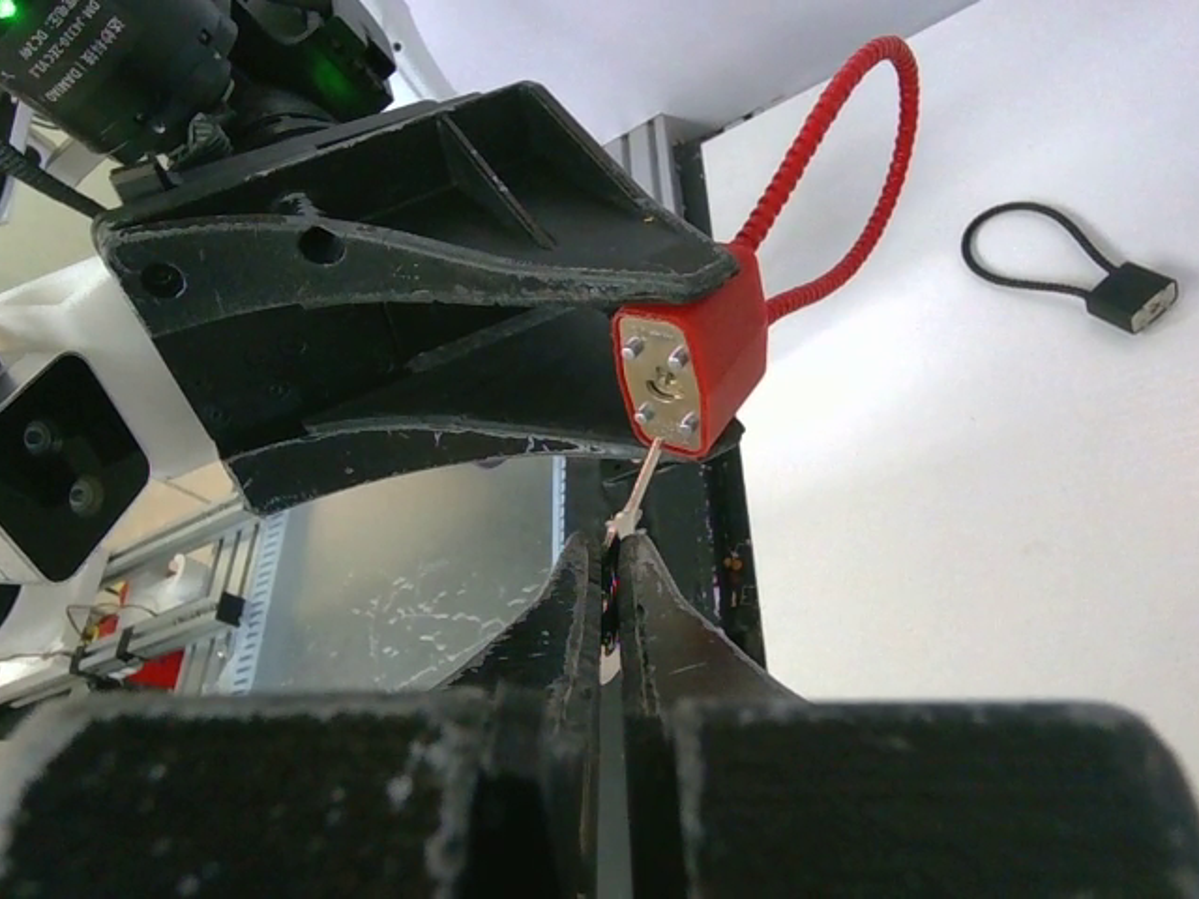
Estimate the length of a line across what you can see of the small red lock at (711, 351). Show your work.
Real span ≈ 3.1 cm
Endpoints: (619, 370), (764, 341)
Apparent span = √((764 - 619)² + (370 - 341)²) = 148 px
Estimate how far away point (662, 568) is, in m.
0.12
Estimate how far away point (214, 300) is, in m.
0.17
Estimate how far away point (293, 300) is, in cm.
16.8
